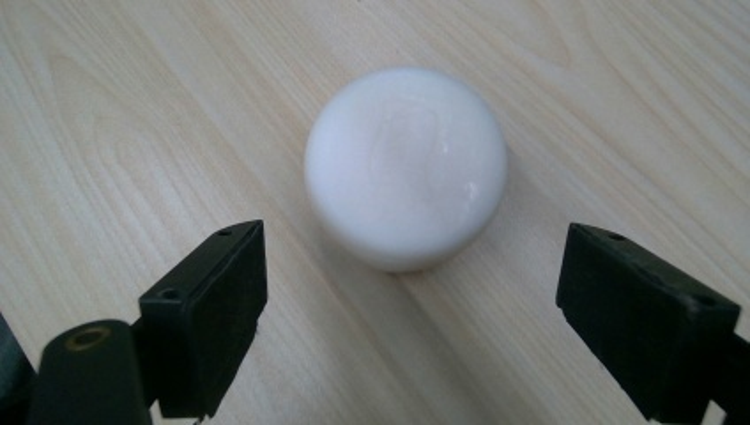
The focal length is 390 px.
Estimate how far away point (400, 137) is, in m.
0.12
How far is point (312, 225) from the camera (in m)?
0.15
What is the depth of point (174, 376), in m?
0.06
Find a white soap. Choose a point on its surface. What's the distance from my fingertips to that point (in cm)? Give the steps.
Where the fingertips would meet: pixel (404, 234), depth: about 11.2 cm
White soap: pixel (405, 165), depth: about 11.8 cm
Forward = object depth - fingertip depth = 11.8 - 11.2 = 0.6 cm
Right of the fingertips: about 0.1 cm
Down from the fingertips: about -2.1 cm
Distance = sqrt(forward^2 + right^2 + down^2) = sqrt(0.6^2 + 0.1^2 + (-2.1)^2) = 2.2 cm
